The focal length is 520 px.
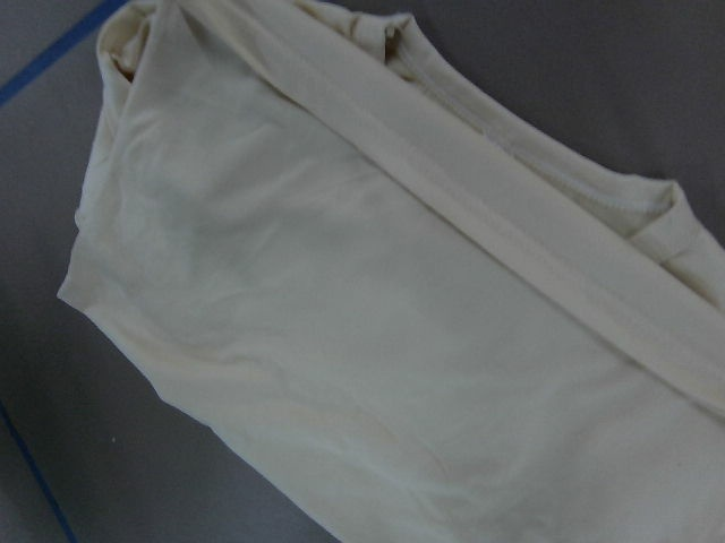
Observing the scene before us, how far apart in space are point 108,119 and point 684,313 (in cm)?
35.3

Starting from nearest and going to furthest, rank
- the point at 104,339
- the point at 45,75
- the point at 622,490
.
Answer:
the point at 622,490, the point at 45,75, the point at 104,339

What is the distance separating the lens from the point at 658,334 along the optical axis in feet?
0.85

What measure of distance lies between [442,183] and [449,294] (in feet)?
0.20

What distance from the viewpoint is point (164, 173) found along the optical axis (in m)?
0.33

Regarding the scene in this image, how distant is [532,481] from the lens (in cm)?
30.0

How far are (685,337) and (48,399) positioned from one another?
0.46 meters

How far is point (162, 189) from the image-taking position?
337 millimetres

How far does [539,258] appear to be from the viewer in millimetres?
272

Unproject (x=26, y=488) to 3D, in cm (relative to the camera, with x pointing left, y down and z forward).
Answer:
(30.6, 19.9, 47.3)

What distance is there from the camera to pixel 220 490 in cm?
39.4

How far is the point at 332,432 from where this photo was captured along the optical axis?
33.5 centimetres

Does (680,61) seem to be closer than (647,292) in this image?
Yes

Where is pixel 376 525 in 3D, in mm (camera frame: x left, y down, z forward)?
(-8, 168, 343)

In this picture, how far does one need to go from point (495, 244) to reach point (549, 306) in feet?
0.14

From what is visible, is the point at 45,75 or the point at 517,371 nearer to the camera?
the point at 517,371

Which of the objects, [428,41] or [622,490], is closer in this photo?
[428,41]

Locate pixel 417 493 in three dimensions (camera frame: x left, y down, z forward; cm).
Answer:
(-3.3, 13.9, 32.5)

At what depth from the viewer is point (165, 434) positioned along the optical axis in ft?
1.31

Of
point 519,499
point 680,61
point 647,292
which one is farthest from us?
point 519,499

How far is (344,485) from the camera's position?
345mm

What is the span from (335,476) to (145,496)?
18.4 cm

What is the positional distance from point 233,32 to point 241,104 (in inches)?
1.52
